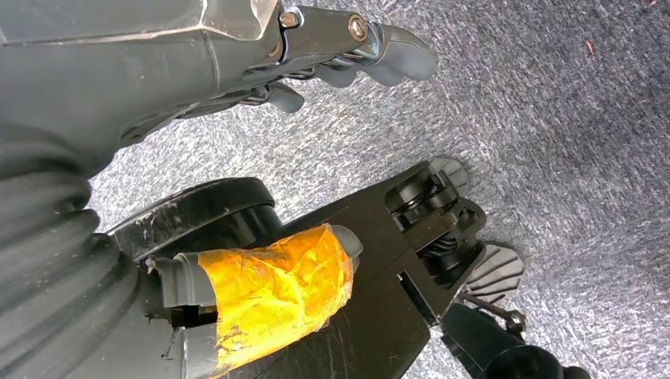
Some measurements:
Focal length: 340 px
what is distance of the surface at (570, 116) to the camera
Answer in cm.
roughly 80 cm
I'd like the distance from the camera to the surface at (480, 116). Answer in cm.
roughly 88 cm
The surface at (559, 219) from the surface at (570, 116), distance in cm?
roughly 26 cm
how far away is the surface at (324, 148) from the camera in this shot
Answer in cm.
roughly 104 cm
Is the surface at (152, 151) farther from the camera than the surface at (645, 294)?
yes
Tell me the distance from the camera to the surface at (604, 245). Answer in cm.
roughly 84 cm
